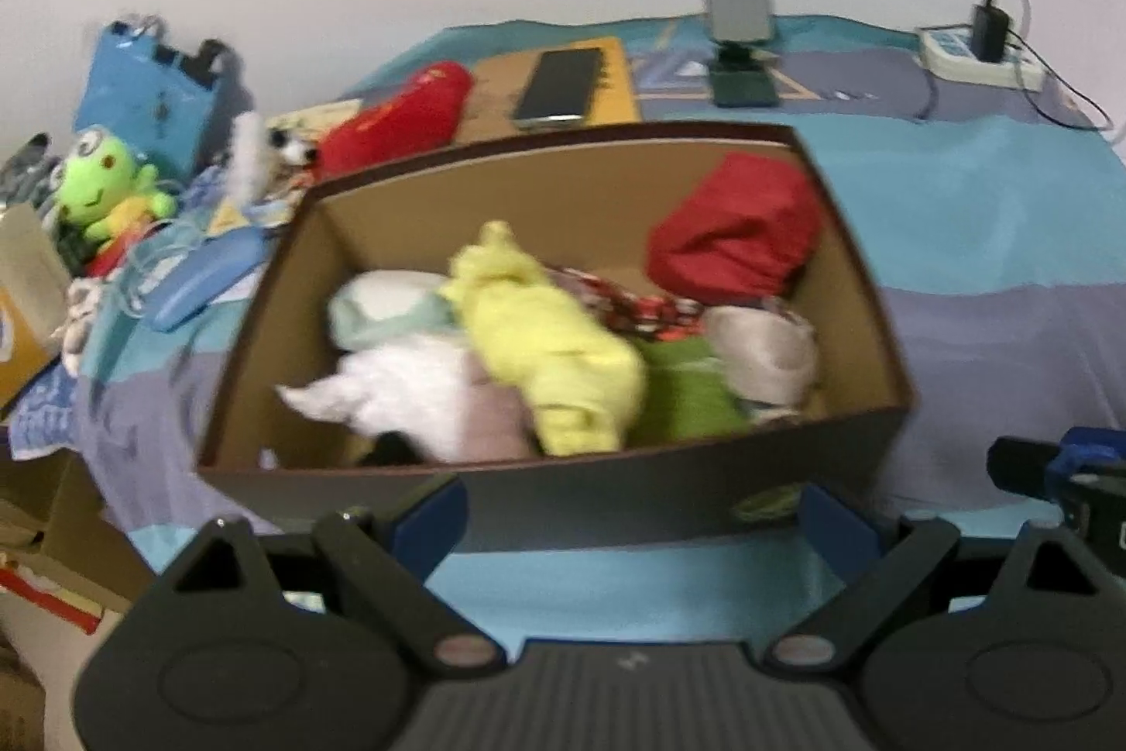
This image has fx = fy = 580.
The real-world distance between the red plush at (733, 241) and the brown cardboard box at (582, 199) is approximately 11.1 centimetres.
The estimated width of the red plush at (733, 241) is 7.6 centimetres.
Along the camera's viewing axis, the power strip at (944, 49) is 57.9 centimetres out.
Comparing the red plush at (733, 241) and the brown cardboard box at (582, 199), the smaller distance from the camera belongs to the red plush.
